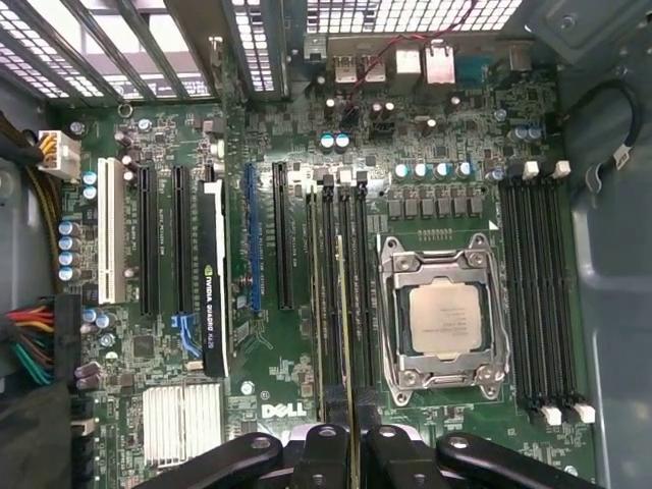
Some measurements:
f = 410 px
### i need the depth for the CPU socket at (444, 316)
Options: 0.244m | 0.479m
0.244m

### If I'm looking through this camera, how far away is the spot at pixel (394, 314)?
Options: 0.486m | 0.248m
0.248m

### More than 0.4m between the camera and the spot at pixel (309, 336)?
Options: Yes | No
No

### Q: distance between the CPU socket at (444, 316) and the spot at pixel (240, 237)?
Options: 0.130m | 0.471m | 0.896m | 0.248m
0.130m

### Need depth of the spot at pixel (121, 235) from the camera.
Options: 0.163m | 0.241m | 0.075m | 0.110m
0.241m

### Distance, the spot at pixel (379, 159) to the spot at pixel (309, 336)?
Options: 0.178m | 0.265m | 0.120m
0.120m

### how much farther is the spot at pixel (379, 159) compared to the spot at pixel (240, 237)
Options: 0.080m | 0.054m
0.054m

